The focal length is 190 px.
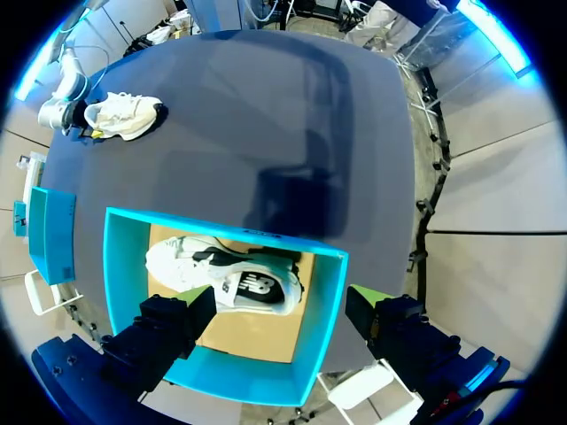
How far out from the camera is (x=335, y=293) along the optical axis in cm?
21.7

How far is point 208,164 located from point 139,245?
8.93 inches

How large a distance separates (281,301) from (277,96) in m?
0.419

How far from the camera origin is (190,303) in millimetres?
76

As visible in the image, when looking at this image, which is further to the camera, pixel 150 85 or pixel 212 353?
pixel 150 85

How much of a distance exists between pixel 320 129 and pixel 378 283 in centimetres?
36.3

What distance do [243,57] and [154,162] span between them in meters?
0.366

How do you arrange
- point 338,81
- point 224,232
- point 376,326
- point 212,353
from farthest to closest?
point 338,81, point 212,353, point 224,232, point 376,326

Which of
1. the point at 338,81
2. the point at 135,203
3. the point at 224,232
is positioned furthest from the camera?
the point at 338,81

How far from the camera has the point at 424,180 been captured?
1172mm

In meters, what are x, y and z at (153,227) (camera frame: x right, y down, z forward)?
(-0.278, 0.022, 0.338)

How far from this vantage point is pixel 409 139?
0.382 meters

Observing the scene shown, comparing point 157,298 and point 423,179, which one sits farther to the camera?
point 423,179

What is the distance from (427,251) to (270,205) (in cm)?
127.2

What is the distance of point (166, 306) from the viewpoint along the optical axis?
6.6 cm

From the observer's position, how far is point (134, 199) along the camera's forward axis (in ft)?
1.125

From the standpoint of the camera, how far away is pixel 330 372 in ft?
1.132

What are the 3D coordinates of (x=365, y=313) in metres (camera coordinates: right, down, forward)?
(0.039, 0.046, 0.073)

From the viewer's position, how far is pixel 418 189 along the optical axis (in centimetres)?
116.0

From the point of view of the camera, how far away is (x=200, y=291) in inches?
3.58

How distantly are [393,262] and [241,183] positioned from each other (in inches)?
14.72

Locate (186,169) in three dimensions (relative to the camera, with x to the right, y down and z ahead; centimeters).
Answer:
(-20.2, -10.0, 35.2)

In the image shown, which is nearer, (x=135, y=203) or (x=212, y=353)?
(x=212, y=353)
